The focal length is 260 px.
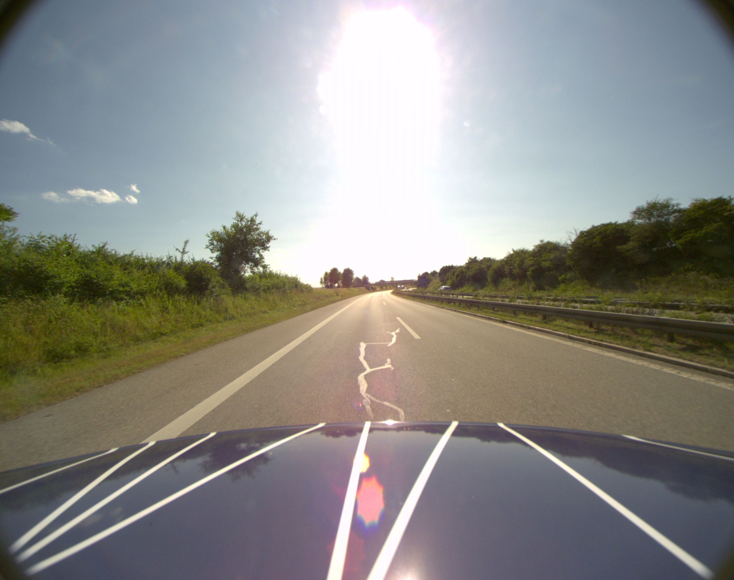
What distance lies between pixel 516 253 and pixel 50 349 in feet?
174

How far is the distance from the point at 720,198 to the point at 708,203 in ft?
2.72

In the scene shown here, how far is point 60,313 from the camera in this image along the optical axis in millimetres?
8213

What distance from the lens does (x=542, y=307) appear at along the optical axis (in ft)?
33.1

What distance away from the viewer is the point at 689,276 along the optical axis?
63.5 feet

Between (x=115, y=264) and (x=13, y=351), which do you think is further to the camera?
(x=115, y=264)

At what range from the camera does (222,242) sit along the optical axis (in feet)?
75.3

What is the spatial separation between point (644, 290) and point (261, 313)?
3173cm

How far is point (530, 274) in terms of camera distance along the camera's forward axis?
123ft

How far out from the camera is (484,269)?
58.0 metres

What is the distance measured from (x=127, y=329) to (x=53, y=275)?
2.70 metres

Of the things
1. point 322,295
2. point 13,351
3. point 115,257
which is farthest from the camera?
point 322,295

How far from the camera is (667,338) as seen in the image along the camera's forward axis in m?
5.23

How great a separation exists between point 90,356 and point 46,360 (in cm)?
87

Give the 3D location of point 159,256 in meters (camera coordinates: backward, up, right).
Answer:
(-15.94, 2.24, -12.89)

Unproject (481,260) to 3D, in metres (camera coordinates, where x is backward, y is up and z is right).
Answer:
(-64.24, 8.02, 28.28)

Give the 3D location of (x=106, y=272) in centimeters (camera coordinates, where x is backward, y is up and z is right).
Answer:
(-1045, 81, -1060)

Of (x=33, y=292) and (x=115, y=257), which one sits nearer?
(x=33, y=292)

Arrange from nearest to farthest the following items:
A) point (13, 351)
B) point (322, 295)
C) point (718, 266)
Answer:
1. point (13, 351)
2. point (718, 266)
3. point (322, 295)

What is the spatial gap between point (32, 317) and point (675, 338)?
1614 centimetres

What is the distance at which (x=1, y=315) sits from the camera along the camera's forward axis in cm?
696

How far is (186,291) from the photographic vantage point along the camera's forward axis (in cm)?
1460

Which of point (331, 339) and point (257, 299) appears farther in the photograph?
point (257, 299)
